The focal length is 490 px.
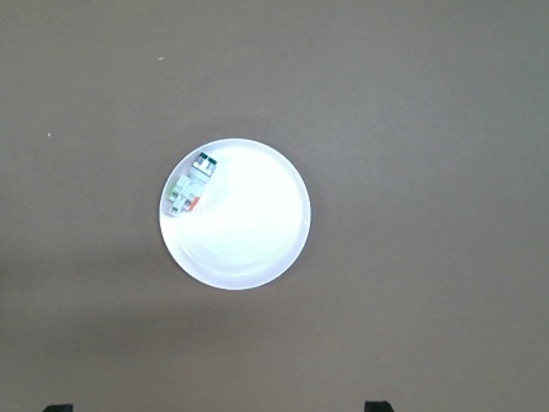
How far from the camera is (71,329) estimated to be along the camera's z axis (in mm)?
610

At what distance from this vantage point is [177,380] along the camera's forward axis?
24.36 inches

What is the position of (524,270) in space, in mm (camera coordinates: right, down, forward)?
(318, 82, 635)

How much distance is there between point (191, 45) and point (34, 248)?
32.0cm

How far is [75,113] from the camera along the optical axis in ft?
1.974

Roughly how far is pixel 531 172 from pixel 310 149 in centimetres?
27.9

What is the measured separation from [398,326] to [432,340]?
0.160 ft

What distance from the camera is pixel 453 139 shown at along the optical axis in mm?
625

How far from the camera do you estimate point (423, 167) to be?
62.4 centimetres

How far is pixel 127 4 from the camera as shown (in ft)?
1.968

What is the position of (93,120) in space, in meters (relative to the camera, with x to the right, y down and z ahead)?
(-0.224, -0.106, 0.603)

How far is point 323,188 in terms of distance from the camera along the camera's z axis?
620mm

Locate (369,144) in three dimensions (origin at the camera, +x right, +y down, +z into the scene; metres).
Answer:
(0.116, -0.076, 0.620)

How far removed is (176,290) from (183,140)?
0.188 m

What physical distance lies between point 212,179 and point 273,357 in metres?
0.240

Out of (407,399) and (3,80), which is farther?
(407,399)

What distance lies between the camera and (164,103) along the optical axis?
0.607m

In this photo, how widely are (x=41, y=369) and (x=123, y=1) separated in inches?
18.64

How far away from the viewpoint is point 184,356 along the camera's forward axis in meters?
0.618
